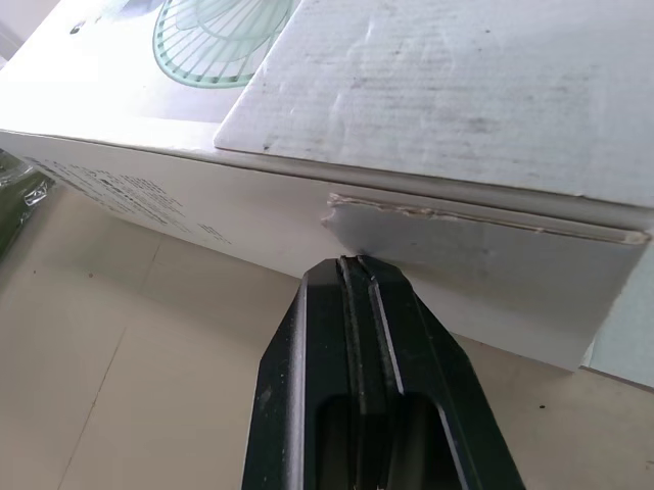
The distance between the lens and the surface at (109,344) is 8.0 in.
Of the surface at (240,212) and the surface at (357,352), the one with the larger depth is the surface at (240,212).
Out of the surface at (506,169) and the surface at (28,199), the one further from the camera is the surface at (28,199).
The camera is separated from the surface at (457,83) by 2.8 in.
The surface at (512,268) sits 3.0 in from the camera.
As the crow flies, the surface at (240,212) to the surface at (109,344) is 5.5 in.
